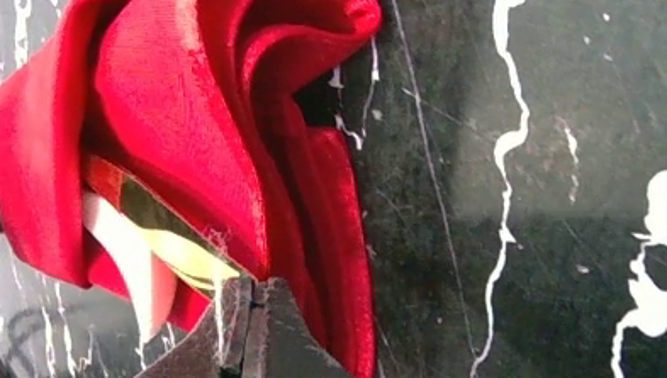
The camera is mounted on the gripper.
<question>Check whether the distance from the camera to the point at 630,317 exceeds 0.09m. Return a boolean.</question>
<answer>True</answer>
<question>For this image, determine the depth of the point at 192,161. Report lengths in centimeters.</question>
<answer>15.6cm.</answer>
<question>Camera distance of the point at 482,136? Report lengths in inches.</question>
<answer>5.4in.</answer>
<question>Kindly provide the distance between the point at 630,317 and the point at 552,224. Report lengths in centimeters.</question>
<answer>2.0cm.</answer>
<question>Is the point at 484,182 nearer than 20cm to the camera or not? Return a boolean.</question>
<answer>True</answer>
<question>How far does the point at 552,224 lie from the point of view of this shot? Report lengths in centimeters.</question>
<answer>13.0cm.</answer>
